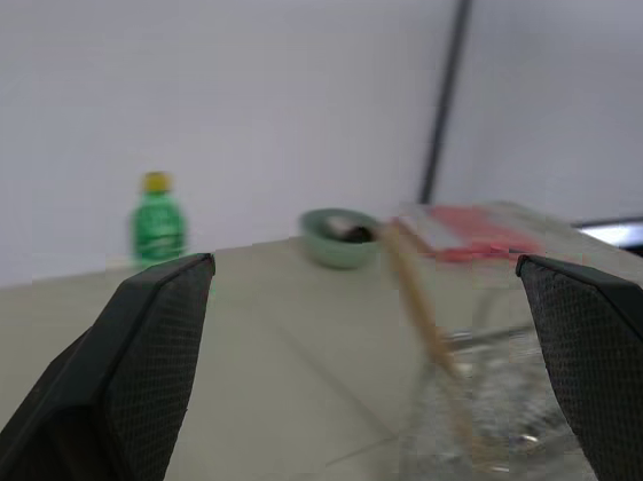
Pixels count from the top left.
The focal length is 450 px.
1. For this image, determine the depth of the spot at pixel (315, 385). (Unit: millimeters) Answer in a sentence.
The spot at pixel (315, 385) has a depth from the camera of 455 millimeters.
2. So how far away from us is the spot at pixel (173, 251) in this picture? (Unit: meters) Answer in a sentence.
The spot at pixel (173, 251) lies at roughly 0.576 meters from the camera.
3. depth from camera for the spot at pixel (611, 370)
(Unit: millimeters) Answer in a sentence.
The estimated depth of the spot at pixel (611, 370) from the camera is 71 millimeters.
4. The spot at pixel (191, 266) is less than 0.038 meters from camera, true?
No
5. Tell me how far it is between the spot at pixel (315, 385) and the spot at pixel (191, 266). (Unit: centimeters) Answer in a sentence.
The distance of the spot at pixel (315, 385) from the spot at pixel (191, 266) is about 39.4 centimeters.
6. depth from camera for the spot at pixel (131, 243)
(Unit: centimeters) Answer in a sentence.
The range from the camera to the spot at pixel (131, 243) is 63.9 centimeters.
